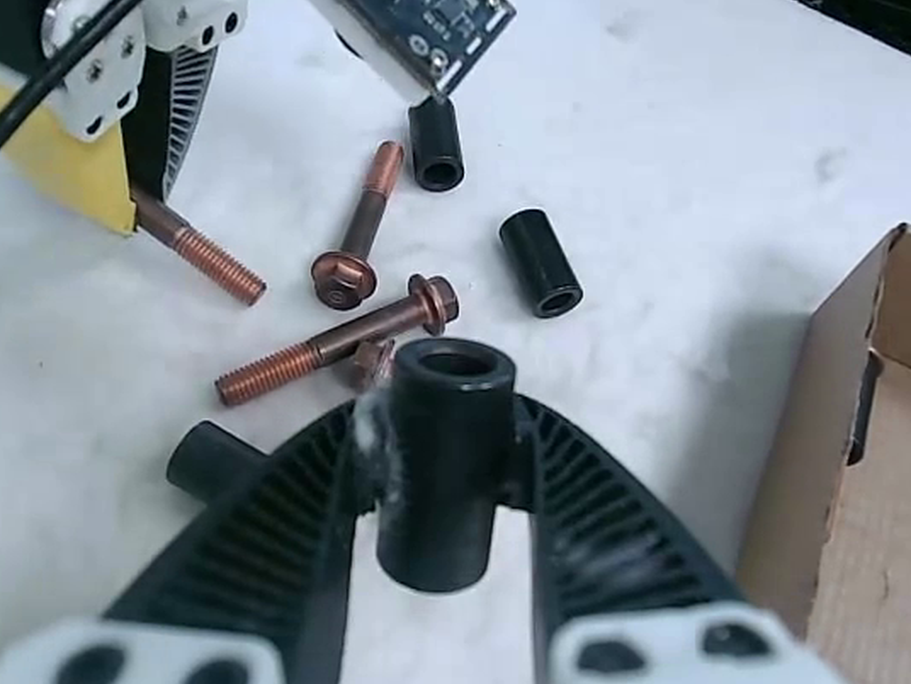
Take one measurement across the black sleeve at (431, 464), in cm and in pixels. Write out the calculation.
Actual span: about 2.3 cm
Edge pixels: (359, 461), (506, 468)
Span in pixels = sqrt((506 - 359)^2 + (468 - 461)^2) = 147 px
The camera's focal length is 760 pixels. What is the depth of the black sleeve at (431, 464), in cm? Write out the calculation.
Depth = focal length * actual span / span in pixels = 760 * 2.3 / 147 = 11.9 cm
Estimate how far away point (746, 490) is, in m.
0.241
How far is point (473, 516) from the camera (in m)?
0.123
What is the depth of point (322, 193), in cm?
27.9
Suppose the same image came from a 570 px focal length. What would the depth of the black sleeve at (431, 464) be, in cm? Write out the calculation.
Depth = focal length * actual span / span in pixels = 570 * 2.3 / 147 = 8.9 cm
